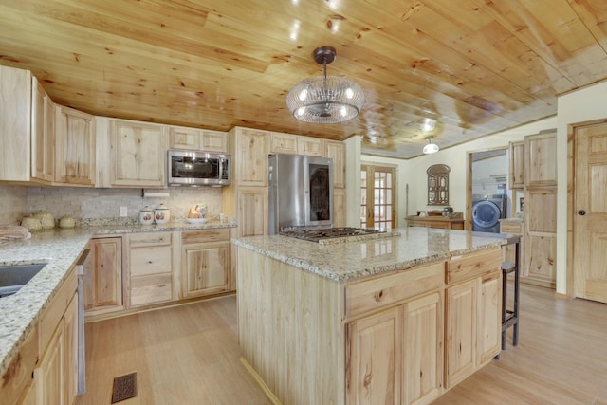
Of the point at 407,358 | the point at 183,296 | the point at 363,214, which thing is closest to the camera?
the point at 407,358

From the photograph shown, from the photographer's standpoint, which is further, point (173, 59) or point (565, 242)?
point (565, 242)

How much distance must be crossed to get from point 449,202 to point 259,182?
4.04 meters

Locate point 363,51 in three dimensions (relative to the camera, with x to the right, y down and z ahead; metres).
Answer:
(0.48, -1.20, 2.33)

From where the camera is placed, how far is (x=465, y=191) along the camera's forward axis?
551 cm

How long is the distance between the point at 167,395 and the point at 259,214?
2179 mm

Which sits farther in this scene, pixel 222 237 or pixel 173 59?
pixel 222 237

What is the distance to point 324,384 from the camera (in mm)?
1312

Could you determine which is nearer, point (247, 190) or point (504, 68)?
point (504, 68)

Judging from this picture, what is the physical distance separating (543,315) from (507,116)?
269cm

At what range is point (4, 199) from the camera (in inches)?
94.4

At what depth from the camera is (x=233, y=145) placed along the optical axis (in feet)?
11.8

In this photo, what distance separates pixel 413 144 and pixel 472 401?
443 cm

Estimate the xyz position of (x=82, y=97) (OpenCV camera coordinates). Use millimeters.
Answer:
(-2040, -974, 2701)

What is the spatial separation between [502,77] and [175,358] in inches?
153

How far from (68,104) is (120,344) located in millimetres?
2282

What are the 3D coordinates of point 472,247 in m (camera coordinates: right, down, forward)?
(1.03, 0.27, 1.78)

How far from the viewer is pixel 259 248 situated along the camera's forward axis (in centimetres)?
176

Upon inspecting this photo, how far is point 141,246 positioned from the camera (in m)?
2.99

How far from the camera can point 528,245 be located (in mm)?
3930

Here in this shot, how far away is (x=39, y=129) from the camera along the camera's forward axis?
2.10 metres

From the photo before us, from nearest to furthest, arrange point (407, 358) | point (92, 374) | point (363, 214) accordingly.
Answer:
point (407, 358) → point (92, 374) → point (363, 214)

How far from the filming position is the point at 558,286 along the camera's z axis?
11.3 ft
